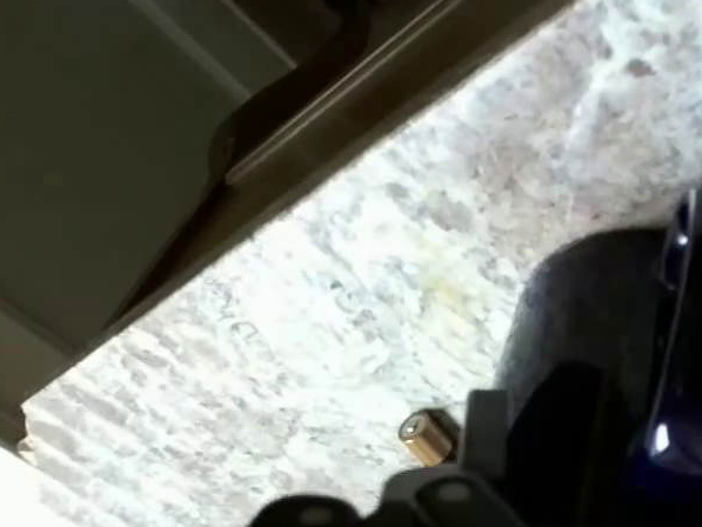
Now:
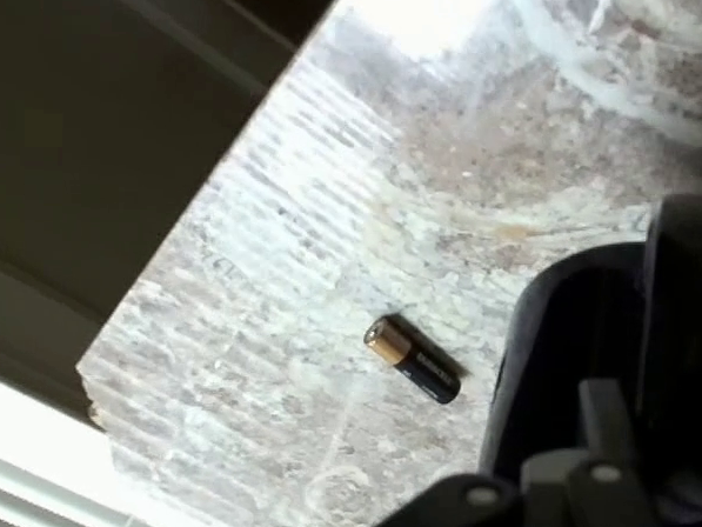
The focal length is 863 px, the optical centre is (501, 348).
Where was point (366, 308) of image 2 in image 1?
[405, 398]
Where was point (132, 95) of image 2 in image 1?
[92, 74]
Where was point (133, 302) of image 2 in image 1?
[116, 351]
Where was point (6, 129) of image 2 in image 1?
out of view
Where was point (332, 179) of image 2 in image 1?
[411, 260]
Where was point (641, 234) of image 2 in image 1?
out of view
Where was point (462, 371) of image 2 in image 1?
hidden
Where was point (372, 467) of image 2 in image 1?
out of view
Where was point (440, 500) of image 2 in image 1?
on the gripper
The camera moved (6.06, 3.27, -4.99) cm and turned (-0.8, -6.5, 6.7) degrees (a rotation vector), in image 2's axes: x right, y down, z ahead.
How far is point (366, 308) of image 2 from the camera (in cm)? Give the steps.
In image 1: (405, 398)
Lens distortion: small
With the camera's turn undone = (405, 398) rotated by (0.8, 6.5, -6.7) degrees = (509, 391)
Shift in x = 509 - 366 = 143 px
Pixels from centre = 509 - 501 = 8 px
Depth = (focal length * move right - pixels from centre * move ahead) / shift = (863 * 6.06 - 8 * (-4.99)) / 143 = (5229.78 - (-39.92)) / 143 = 5269.7 / 143 = 36.9 cm
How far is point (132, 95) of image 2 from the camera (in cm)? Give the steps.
In image 1: (92, 74)
Lens distortion: small
With the camera's turn undone = (92, 74) rotated by (0.8, 6.5, -6.7) degrees = (177, 116)
Shift in x = 177 - 132 = 45 px
Pixels from centre = 177 - 501 = -324 px
Depth = (focal length * move right - pixels from centre * move ahead) / shift = (863 * 6.06 - (-324) * (-4.99)) / 45 = (5229.78 - 1616.76) / 45 = 3613.02 / 45 = 80.3 cm
